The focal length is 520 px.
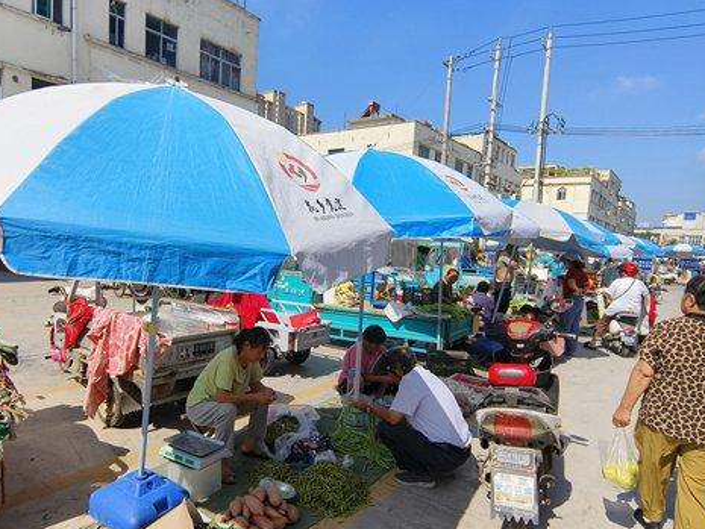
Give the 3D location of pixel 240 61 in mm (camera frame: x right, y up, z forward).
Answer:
(-5233, 9438, 24265)

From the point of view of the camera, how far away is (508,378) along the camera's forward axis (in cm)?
507

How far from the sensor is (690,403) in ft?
11.7

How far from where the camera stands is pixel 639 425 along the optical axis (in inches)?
158

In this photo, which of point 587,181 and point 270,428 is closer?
point 270,428

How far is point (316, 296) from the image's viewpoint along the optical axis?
32.6 ft

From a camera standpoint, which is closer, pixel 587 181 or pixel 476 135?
pixel 476 135

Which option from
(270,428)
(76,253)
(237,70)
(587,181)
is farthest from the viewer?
(587,181)

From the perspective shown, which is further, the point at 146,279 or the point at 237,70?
the point at 237,70

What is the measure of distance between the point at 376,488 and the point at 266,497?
1.14 m

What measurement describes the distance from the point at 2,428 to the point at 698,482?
464cm

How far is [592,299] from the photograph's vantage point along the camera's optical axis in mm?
14614

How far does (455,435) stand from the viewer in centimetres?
443

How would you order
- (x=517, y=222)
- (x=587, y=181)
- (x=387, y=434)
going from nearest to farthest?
(x=387, y=434)
(x=517, y=222)
(x=587, y=181)

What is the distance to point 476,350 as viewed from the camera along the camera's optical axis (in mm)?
8279

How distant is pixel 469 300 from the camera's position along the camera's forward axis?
11177 millimetres

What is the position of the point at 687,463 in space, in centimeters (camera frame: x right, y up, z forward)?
(225, -134, 363)

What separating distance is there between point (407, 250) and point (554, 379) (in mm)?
9624

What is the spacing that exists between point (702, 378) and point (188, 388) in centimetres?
478

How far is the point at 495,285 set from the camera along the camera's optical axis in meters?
12.4

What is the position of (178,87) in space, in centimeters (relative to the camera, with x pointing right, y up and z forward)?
(-114, 115, 337)

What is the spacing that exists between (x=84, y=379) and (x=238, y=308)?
7.31 feet

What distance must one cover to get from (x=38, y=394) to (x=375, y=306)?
219 inches
